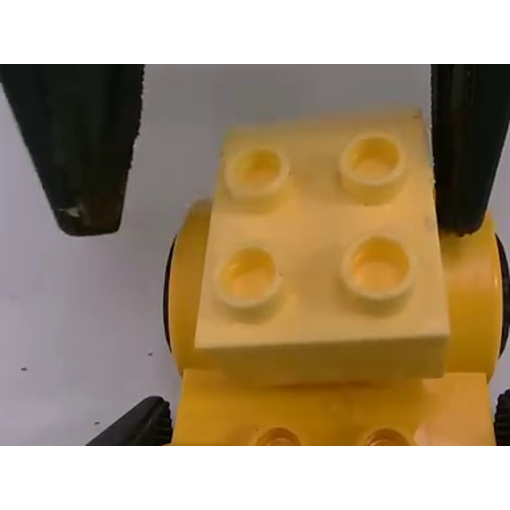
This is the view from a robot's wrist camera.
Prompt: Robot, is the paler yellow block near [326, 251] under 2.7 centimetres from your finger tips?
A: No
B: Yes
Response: A

